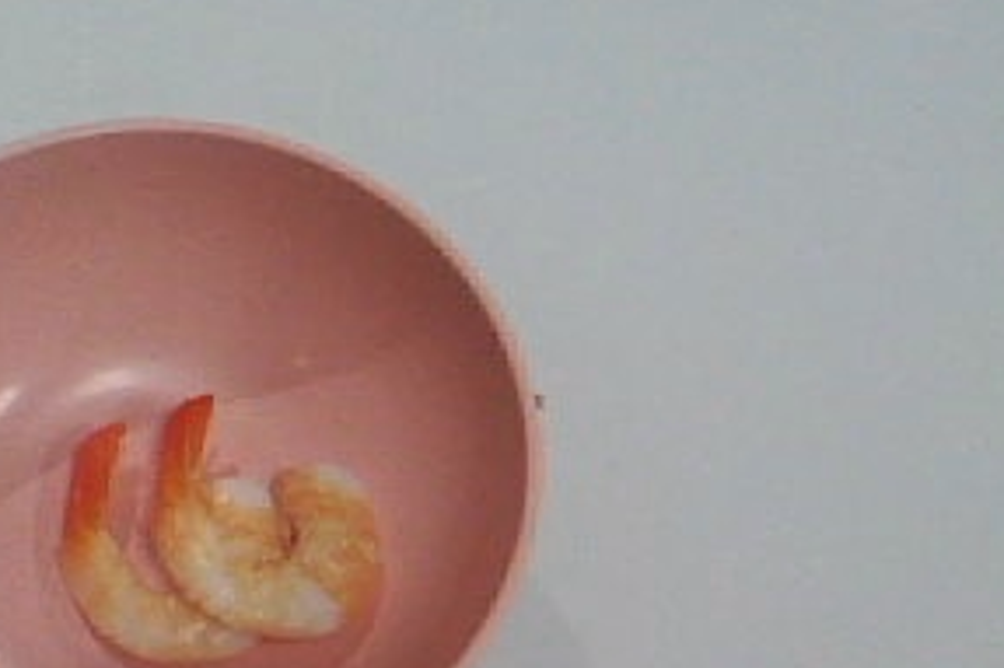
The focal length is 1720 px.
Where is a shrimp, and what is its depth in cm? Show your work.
Position in the image: (141, 617)
Edges: (73, 469), (188, 662)
Span in the image = √((188 − 73)² + (662 − 469)²) = 225 px
Physical span ≈ 4.7 cm
Depth = focal length × physical span ÷ span in the image = 1720 × 4.7 ÷ 225 = 35.9 cm
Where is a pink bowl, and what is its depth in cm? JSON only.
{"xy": [96, 274], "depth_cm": 34.8}
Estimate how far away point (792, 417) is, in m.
0.370
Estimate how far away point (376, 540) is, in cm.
33.6
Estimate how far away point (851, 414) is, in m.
0.370
